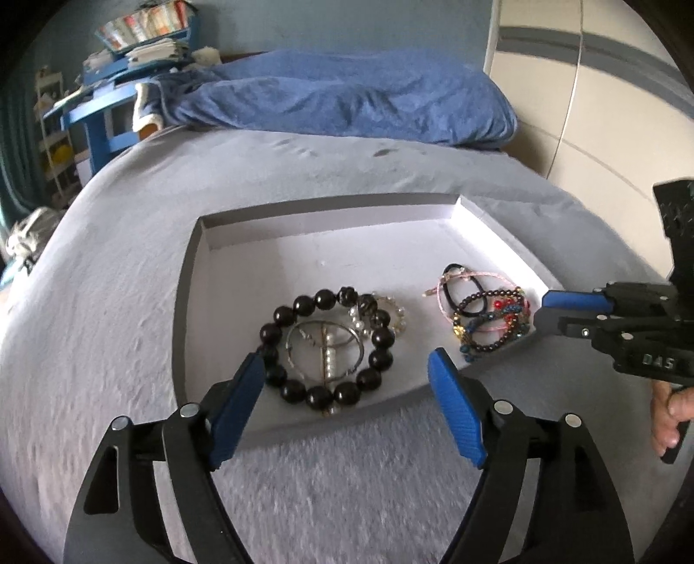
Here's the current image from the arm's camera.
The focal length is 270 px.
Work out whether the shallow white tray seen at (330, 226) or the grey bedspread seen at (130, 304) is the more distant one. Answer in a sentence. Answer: Out of the shallow white tray seen at (330, 226) and the grey bedspread seen at (130, 304), the one further from the camera is the shallow white tray.
